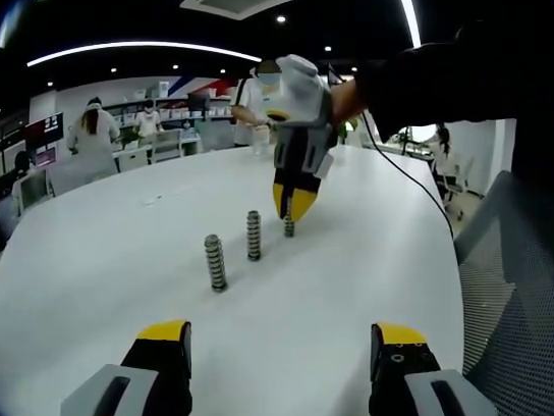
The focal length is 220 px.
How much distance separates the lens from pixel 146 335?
0.238 ft

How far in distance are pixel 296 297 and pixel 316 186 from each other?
0.134 meters

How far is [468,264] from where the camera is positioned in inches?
9.49

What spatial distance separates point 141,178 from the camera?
26.50 inches

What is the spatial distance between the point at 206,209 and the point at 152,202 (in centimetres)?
15.7

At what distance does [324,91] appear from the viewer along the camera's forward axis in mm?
213

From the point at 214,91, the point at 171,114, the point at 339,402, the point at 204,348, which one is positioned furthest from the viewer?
the point at 214,91

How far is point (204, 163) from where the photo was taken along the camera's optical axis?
87.3 centimetres

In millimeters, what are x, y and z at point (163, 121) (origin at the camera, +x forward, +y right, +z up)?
(4299, -2679, 2076)

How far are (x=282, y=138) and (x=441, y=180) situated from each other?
9.414ft

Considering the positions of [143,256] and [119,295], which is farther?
[143,256]

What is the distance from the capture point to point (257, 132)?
3.330ft

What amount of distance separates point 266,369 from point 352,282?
0.130 meters

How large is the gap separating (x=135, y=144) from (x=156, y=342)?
11.642 feet

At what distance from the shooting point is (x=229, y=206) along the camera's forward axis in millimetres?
409

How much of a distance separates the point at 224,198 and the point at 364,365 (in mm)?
401

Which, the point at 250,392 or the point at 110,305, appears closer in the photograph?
the point at 250,392

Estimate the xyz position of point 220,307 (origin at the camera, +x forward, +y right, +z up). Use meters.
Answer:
(0.176, -0.052, -0.089)

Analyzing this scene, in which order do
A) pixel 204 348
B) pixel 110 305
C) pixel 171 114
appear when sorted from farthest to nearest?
pixel 171 114
pixel 110 305
pixel 204 348

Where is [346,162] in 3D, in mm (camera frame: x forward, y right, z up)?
(939, 317, 212)

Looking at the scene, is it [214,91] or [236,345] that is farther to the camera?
[214,91]

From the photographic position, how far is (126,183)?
62.4 cm

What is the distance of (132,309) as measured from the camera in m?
0.158
